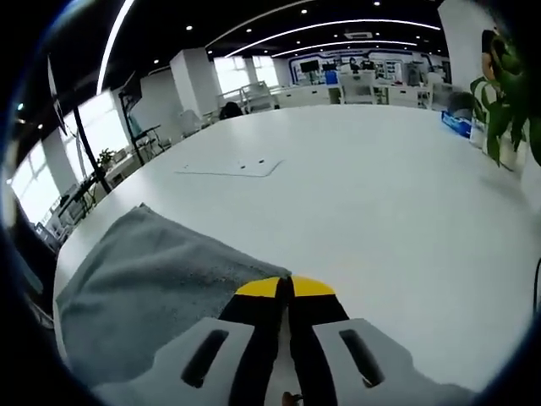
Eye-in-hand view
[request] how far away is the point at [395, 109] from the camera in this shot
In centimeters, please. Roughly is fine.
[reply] around 51 cm
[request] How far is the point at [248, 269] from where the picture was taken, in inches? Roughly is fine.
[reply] around 5 in
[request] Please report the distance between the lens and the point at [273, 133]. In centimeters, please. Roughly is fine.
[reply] around 46 cm
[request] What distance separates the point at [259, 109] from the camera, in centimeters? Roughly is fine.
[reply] around 261 cm
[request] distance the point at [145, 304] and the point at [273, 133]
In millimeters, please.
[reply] around 461 mm
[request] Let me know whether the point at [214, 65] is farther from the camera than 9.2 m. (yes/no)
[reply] no
